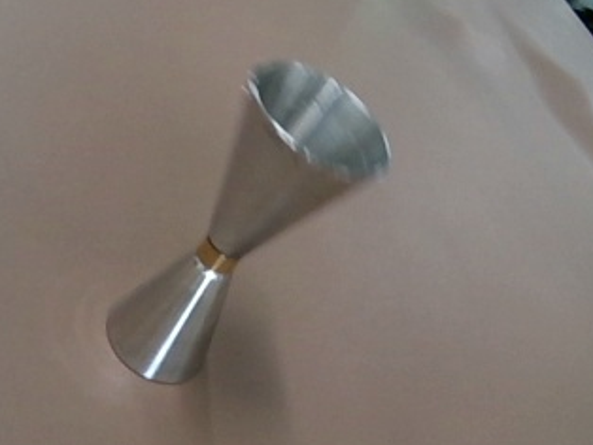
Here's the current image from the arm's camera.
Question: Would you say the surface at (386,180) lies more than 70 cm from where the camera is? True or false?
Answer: false

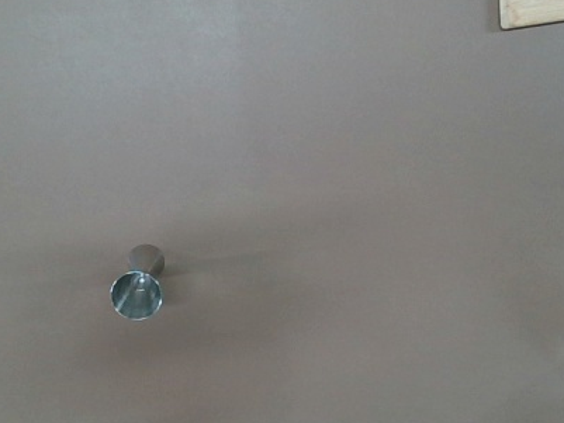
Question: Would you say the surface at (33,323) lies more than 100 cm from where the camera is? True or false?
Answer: false

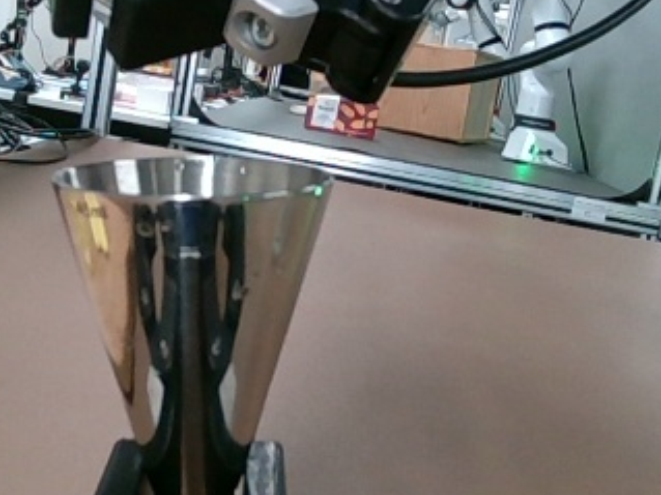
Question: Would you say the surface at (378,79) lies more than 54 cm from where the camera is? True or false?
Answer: false

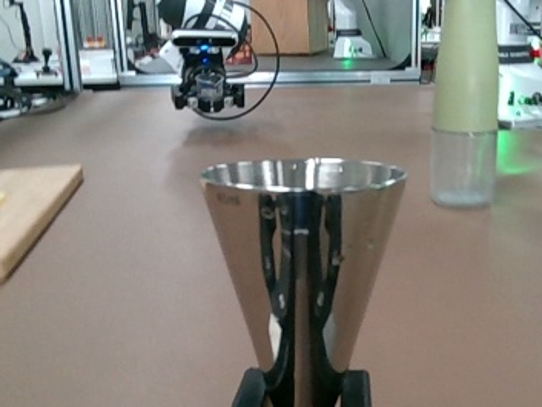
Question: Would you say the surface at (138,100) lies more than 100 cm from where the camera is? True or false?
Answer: true

